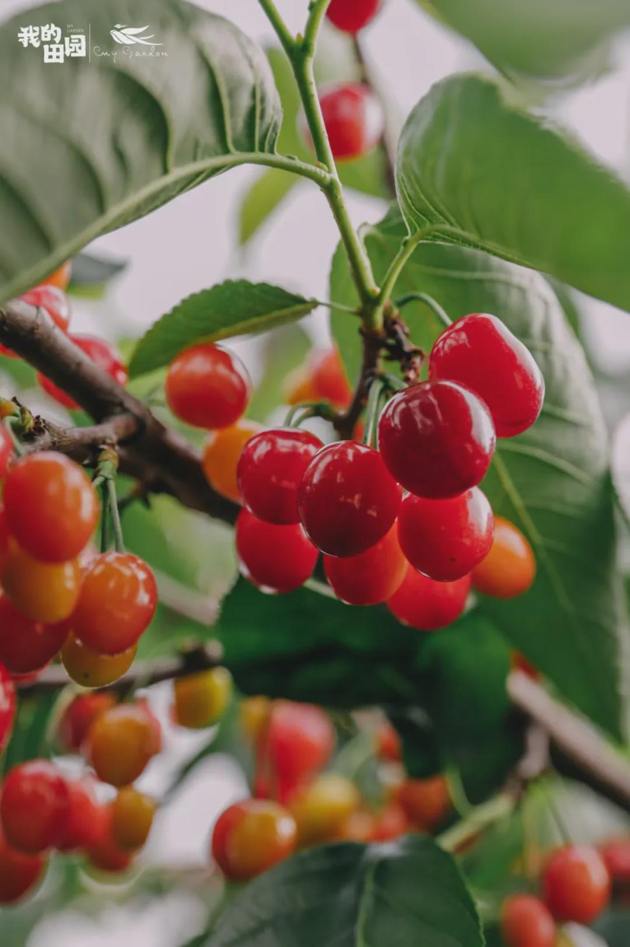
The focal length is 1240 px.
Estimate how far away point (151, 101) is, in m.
0.182
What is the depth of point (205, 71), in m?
0.190
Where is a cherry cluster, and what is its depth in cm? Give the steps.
Location: (373, 481)
Edges: (206, 461), (518, 529)
Size in pixels = √((518 - 206)² + (529 - 461)²) = 319 px
Physical size ≈ 5.3 cm
Distance = focal length × physical size / size in pixels = 1240 × 5.3 / 319 = 20.6 cm
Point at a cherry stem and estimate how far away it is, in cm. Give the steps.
Location: (426, 302)
Edges: (403, 295), (452, 320)
Size in pixels = √((452 - 403)² + (320 - 295)²) = 55 px
Physical size ≈ 1.0 cm
Distance = focal length × physical size / size in pixels = 1240 × 1.0 / 55 = 22.5 cm
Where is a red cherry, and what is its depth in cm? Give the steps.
Location: (491, 370)
Edges: (449, 326), (535, 418)
Size in pixels = √((535 - 449)² + (418 - 326)²) = 126 px
Physical size ≈ 2.1 cm
Distance = focal length × physical size / size in pixels = 1240 × 2.1 / 126 = 20.7 cm
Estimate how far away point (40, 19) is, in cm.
16.8
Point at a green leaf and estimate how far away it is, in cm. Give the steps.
Location: (531, 465)
Edges: (399, 215), (619, 734)
Size in pixels = √((619 - 399)² + (734 - 215)²) = 564 px
Physical size ≈ 11.9 cm
Distance = focal length × physical size / size in pixels = 1240 × 11.9 / 564 = 26.2 cm
